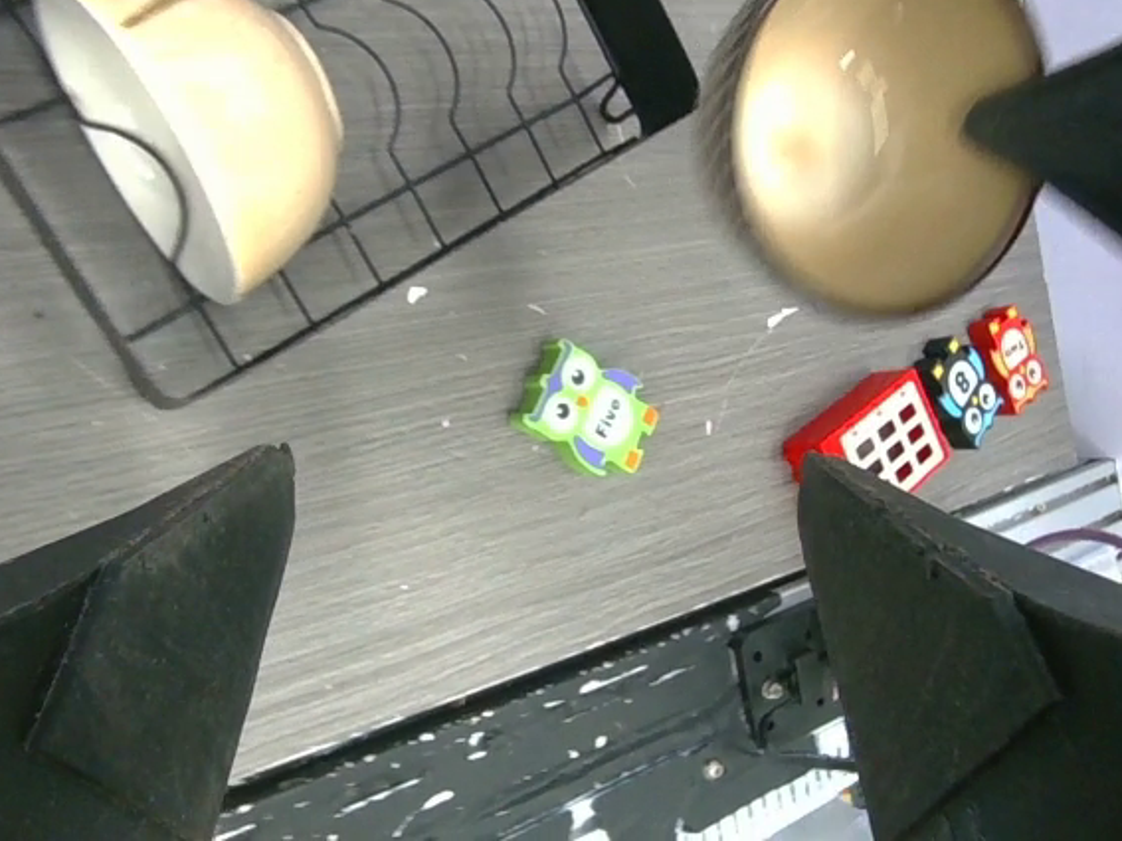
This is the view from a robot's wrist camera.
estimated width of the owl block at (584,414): 6.6 centimeters
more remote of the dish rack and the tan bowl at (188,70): the dish rack
